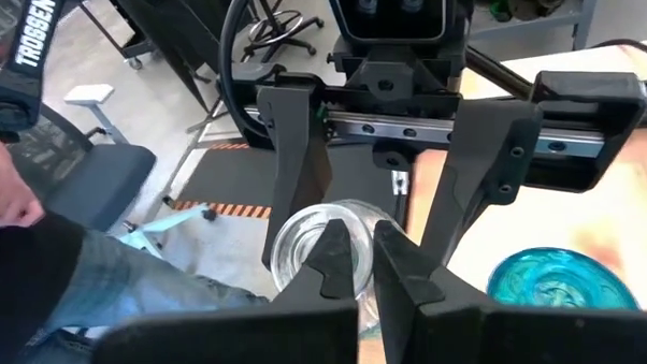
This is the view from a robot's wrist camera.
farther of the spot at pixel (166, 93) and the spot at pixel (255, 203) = The spot at pixel (166, 93)
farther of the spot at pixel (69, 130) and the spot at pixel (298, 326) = The spot at pixel (69, 130)
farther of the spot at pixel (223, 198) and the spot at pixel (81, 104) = The spot at pixel (223, 198)
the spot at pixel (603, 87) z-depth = 0.4 ft
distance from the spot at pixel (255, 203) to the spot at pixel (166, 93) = 5.3 ft
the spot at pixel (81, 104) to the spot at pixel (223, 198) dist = 2.5 ft
